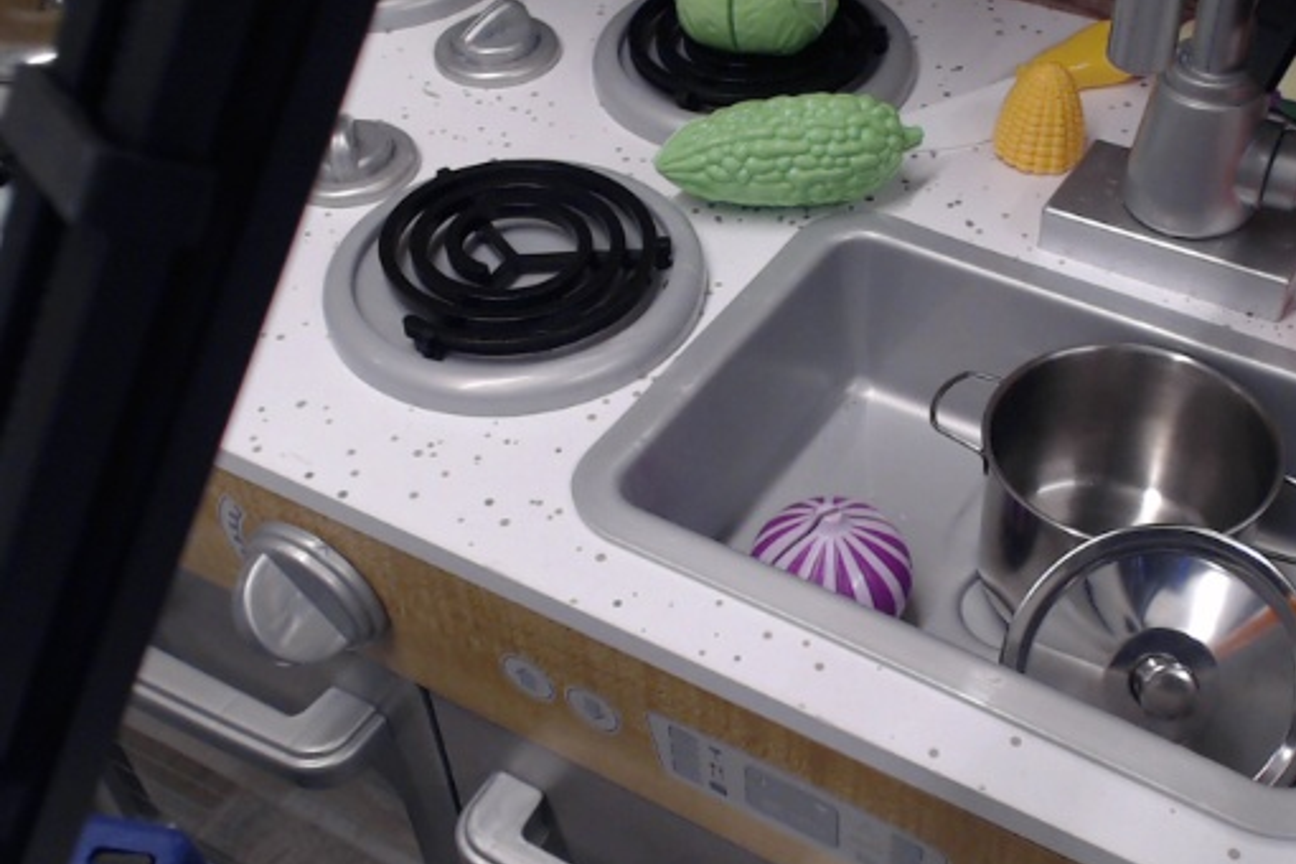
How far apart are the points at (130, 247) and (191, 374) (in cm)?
1.7
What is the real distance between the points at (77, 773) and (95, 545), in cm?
3.3
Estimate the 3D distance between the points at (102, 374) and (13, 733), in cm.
4.6
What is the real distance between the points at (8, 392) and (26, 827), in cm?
5.5
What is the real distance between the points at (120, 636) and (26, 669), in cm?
1.0
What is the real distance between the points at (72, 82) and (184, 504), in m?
0.047
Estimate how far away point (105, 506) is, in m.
0.167
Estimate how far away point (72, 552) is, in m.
0.167
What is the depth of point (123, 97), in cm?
15.0
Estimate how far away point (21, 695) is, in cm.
17.2
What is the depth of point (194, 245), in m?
0.159
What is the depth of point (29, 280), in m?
0.160
